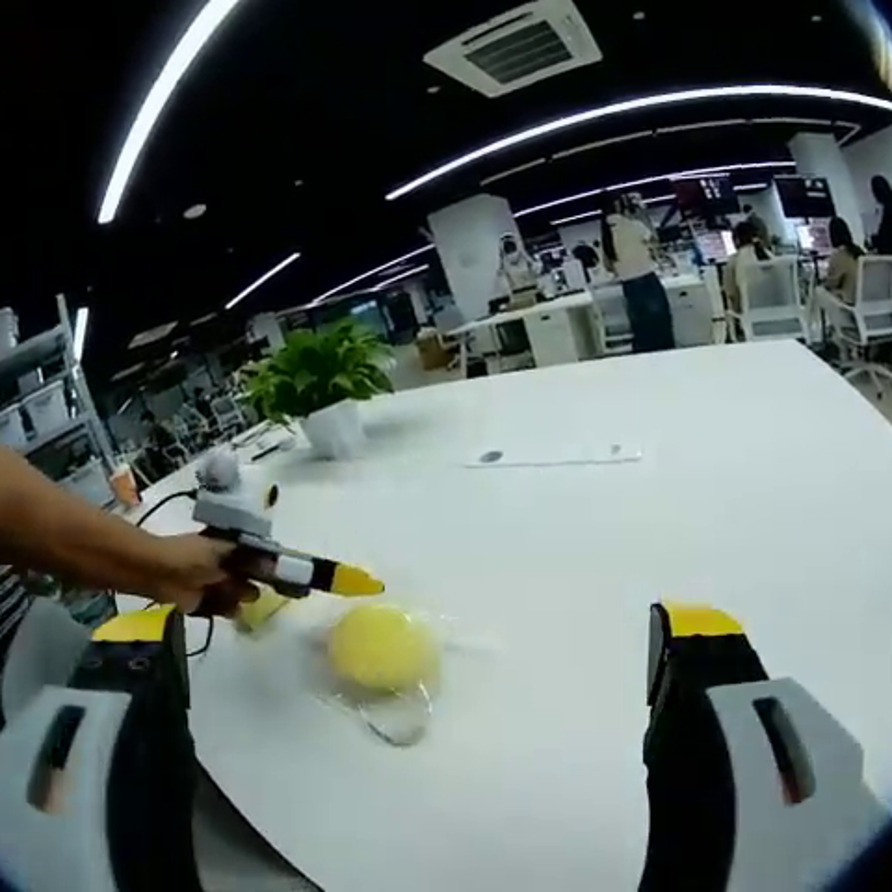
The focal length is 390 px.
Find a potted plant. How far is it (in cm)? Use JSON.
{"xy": [313, 381], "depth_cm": 85.0}
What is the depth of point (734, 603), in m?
0.216
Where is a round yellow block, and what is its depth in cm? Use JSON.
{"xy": [380, 649], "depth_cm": 27.8}
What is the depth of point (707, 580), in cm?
25.2
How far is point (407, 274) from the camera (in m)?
5.476
